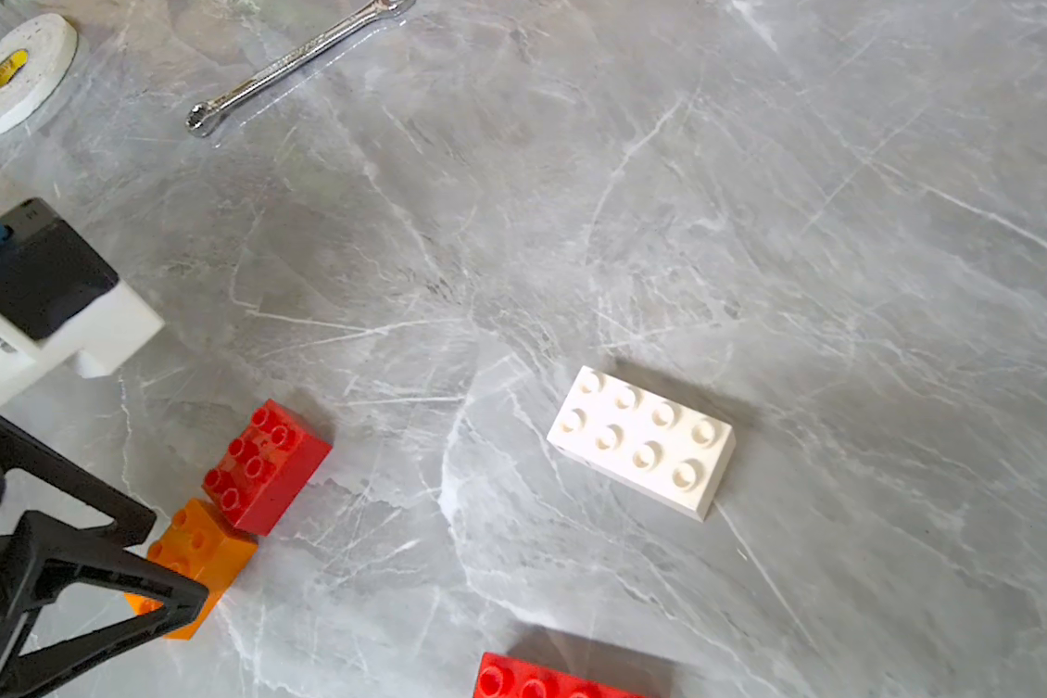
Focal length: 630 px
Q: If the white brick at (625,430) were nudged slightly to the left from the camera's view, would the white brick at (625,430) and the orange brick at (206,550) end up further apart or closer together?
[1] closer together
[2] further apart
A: [1] closer together
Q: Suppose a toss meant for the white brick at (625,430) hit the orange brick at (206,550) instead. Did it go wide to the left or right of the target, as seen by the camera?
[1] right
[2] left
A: [2] left
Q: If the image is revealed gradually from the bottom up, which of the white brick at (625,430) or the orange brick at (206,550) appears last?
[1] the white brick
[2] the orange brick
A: [1] the white brick
